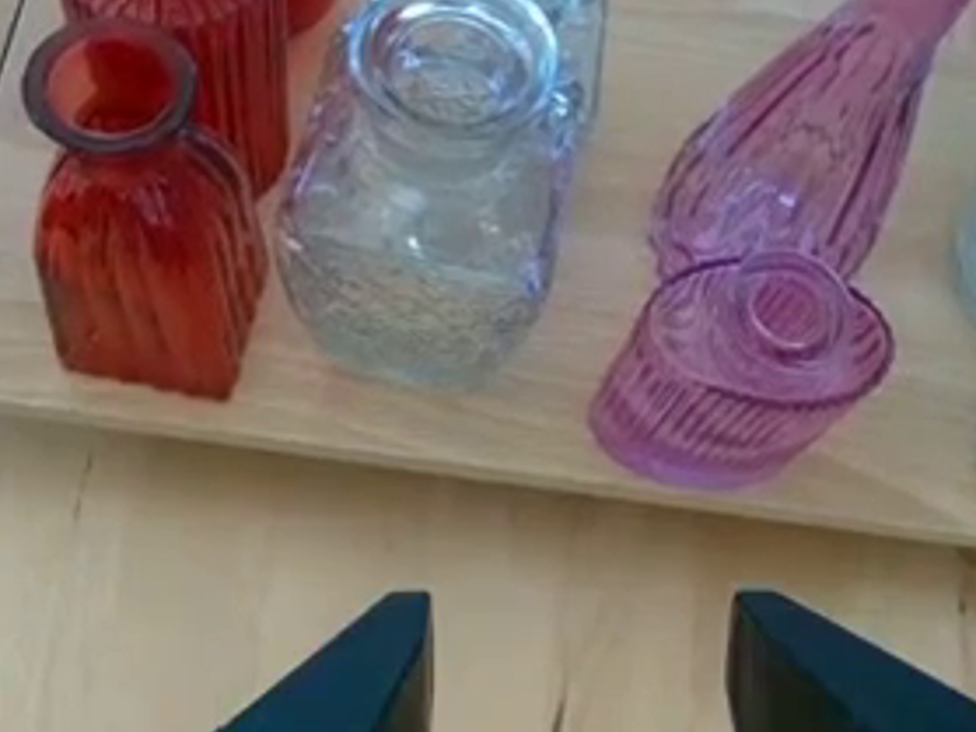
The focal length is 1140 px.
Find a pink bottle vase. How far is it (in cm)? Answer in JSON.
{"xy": [760, 351], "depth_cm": 29.0}
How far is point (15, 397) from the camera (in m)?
0.333
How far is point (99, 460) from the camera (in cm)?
37.6
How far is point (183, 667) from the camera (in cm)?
35.6
